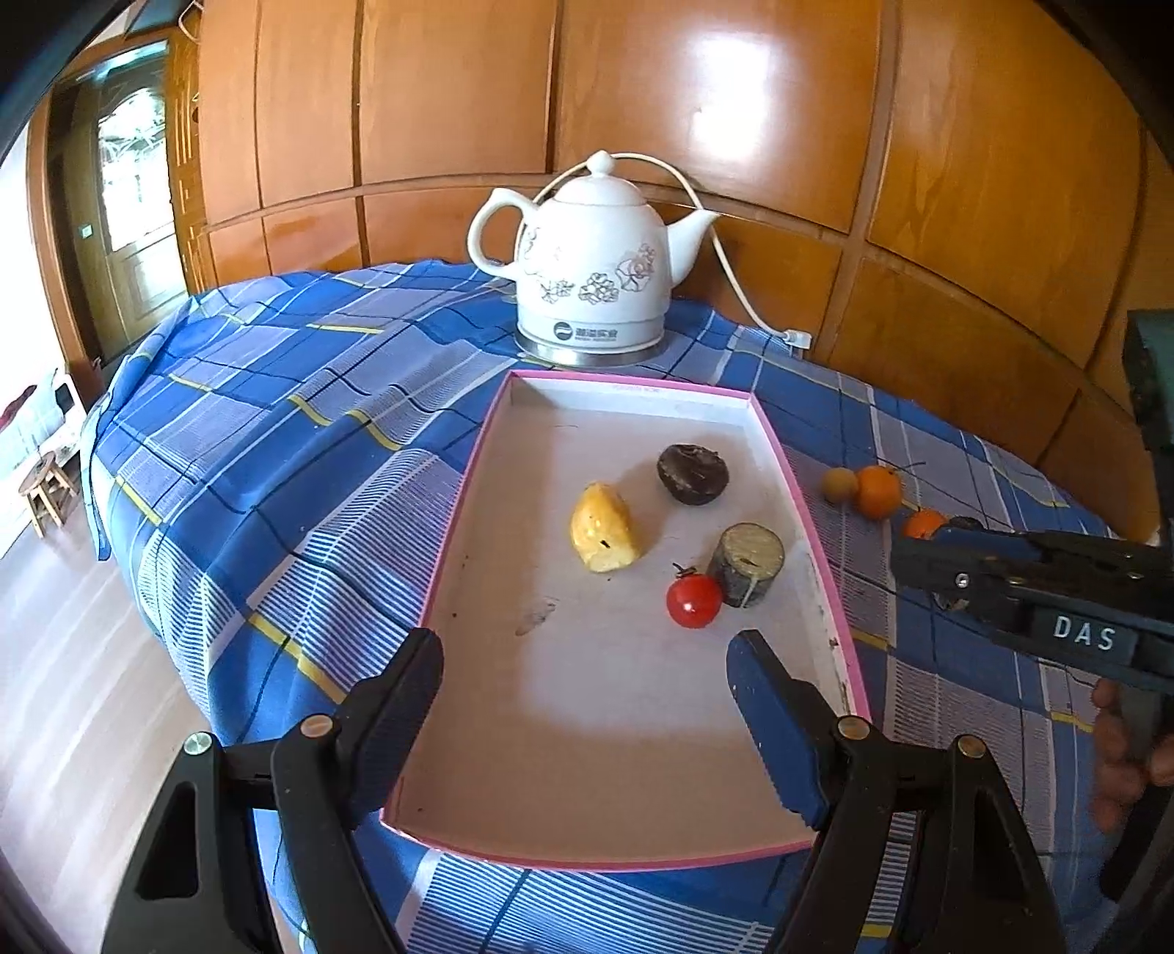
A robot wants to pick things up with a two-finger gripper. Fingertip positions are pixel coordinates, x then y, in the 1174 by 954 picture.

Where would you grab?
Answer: [[639, 469], [738, 502]]

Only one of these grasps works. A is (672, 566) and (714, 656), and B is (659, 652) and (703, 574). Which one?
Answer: A

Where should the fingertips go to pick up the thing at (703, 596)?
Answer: [[657, 564], [716, 661]]

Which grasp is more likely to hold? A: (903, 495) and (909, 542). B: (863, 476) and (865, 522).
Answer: B

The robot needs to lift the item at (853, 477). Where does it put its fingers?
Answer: [[809, 479], [903, 506]]

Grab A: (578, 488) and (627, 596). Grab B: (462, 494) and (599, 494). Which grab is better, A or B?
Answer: A

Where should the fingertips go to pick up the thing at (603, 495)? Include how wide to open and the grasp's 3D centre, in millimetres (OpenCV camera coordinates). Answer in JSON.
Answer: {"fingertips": [[550, 527], [656, 545]], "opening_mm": 57, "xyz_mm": [11, 13, 239]}

